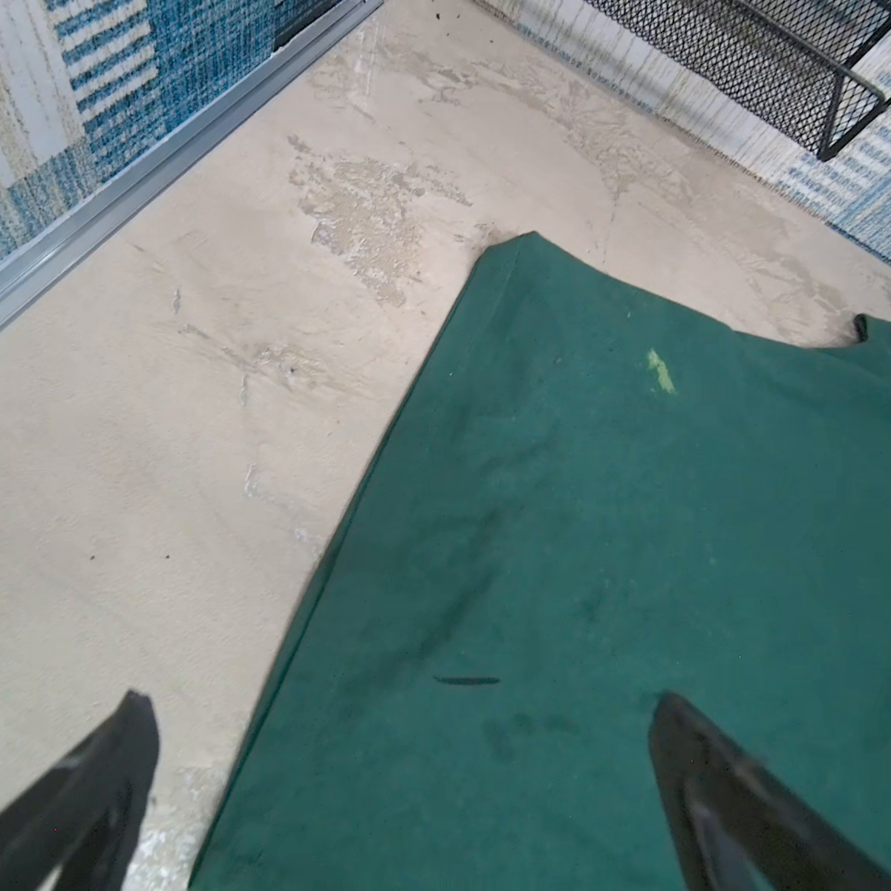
In the gripper's forward direction, the gap from the tips to the green cloth at x=656, y=503 measures 0.188 m.
Laterally, the green cloth at x=656, y=503 lies away from the gripper tips by 0.157 m to the right.
